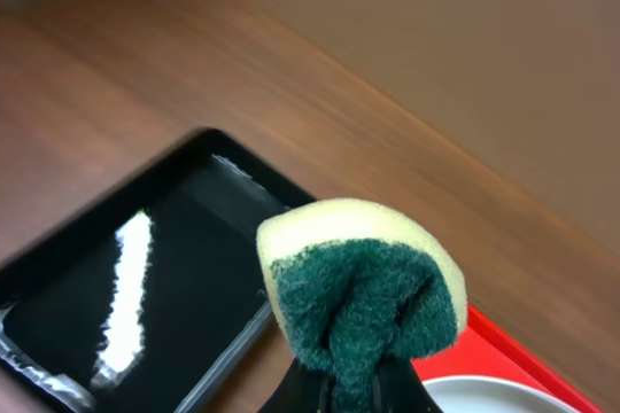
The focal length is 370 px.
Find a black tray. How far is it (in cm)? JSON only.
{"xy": [137, 275], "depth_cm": 34.3}
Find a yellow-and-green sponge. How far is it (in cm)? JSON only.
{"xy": [365, 275], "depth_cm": 7.2}
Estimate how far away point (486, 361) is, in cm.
40.6
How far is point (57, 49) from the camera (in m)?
0.449
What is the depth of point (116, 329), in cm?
31.6
